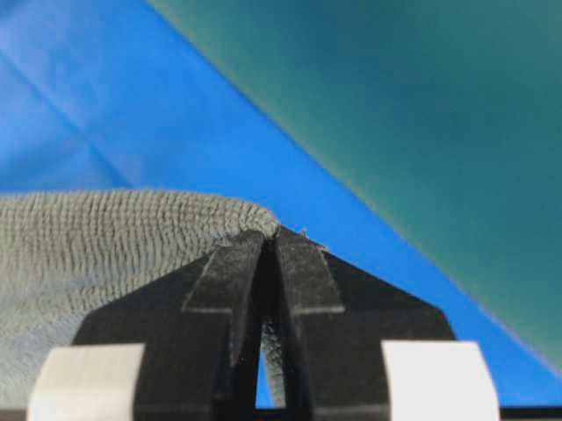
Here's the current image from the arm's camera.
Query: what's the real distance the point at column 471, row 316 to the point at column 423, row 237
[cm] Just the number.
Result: 7.0
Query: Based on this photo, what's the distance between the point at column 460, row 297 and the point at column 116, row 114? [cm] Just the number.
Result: 31.8
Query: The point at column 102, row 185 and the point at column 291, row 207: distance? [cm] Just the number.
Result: 15.3
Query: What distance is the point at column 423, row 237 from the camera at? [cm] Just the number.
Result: 40.9
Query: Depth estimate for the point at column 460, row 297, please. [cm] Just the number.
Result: 42.3
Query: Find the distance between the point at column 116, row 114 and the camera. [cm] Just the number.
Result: 48.8
